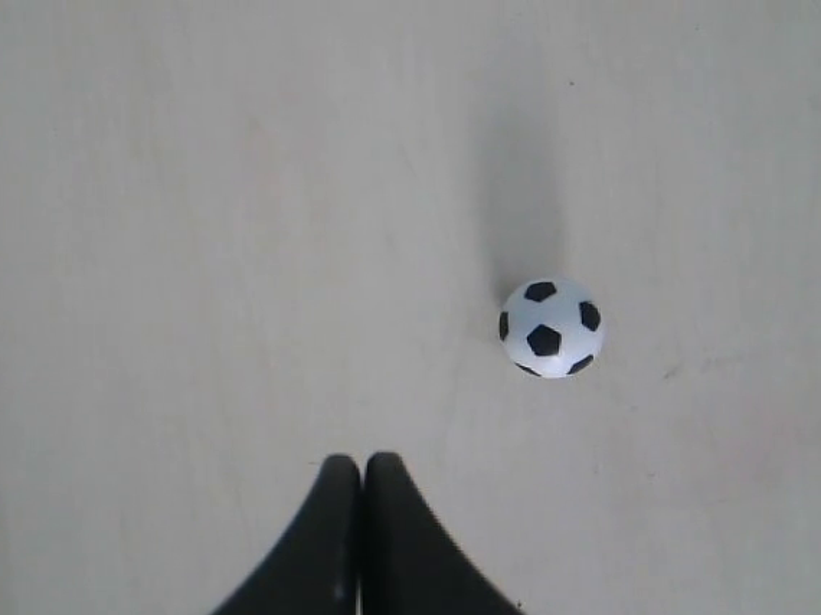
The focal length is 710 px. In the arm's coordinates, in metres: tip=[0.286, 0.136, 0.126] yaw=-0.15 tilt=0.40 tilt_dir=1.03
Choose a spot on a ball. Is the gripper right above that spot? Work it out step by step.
Ball: pixel (552, 327)
Going straight down, the gripper lands at: (300, 408)
Offset right in the image ≈ 0.080 m
Offset up in the image ≈ 0.031 m
Image right, in the arm's axes = (cos(yaw), sin(yaw)) = (cos(-0.15), sin(-0.15)) = (0.989, -0.149)
Image up, in the arm's axes = (-sin(yaw), cos(yaw)) = (0.149, 0.989)
Move = offset right × image right + offset up × image up = 0.080 × (0.989, -0.149) + 0.031 × (0.149, 0.989) = (0.084, 0.019) m
New position = tip + move = (0.286, 0.136) + (0.084, 0.019) = (0.370, 0.155) m
Length of the move = √(0.084² + 0.019²) = 0.086 m
Lined up (within 0.02 m)? 0.086 ≥ 0.02, so no
